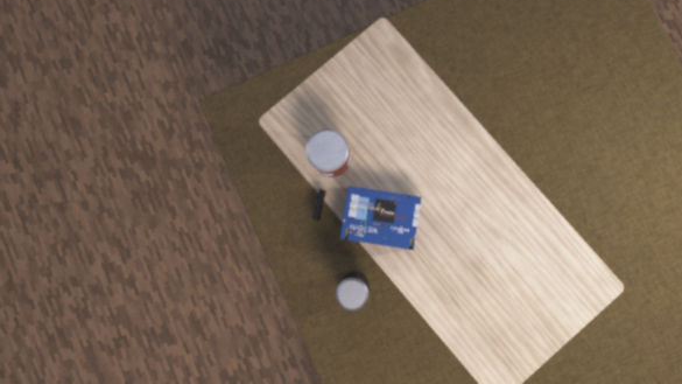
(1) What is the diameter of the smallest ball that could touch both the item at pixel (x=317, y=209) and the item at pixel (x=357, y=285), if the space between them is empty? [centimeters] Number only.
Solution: 11.2
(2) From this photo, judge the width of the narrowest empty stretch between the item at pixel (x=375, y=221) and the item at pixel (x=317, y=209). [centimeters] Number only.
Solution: 4.3
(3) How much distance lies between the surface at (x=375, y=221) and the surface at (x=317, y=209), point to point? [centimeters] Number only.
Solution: 11.3
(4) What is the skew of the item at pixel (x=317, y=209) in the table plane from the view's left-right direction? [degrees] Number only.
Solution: 77
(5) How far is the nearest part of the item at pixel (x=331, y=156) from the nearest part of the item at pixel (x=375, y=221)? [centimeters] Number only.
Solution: 3.0
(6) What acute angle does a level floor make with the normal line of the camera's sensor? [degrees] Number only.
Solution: 85
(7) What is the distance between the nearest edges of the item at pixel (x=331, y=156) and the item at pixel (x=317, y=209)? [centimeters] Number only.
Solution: 2.7
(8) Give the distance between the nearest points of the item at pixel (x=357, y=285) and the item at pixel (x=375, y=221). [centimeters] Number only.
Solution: 5.6
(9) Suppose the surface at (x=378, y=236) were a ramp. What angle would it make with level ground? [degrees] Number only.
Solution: 0
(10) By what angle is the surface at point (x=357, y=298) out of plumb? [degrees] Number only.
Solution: 89
